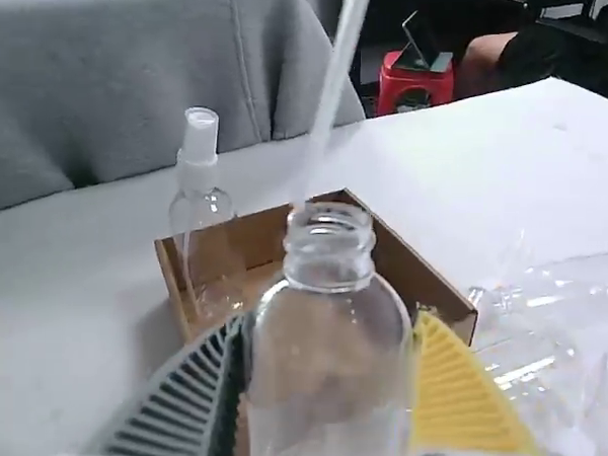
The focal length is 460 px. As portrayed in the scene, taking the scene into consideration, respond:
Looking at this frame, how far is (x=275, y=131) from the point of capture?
1.764 feet

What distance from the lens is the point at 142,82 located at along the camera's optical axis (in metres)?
0.421

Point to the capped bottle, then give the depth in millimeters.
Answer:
(199, 203), 271 millimeters

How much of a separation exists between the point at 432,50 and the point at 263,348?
1.838 metres

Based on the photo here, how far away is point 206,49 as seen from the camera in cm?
43.0

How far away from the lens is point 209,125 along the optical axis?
9.62 inches

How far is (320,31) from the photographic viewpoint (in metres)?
0.477

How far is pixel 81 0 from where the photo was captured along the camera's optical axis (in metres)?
0.357

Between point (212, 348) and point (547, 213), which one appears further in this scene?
point (547, 213)

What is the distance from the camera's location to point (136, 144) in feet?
1.516

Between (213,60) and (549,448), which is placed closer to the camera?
(549,448)

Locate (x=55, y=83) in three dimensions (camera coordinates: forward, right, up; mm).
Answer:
(391, -211, 122)

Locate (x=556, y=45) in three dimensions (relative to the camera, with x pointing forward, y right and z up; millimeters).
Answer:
(1378, 761, 550)

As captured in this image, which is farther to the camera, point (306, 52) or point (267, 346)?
point (306, 52)

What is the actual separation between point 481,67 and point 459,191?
133.0 cm

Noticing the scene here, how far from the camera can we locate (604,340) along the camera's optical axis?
11.94 inches

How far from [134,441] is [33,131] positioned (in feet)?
1.358

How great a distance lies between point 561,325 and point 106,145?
1.384 ft
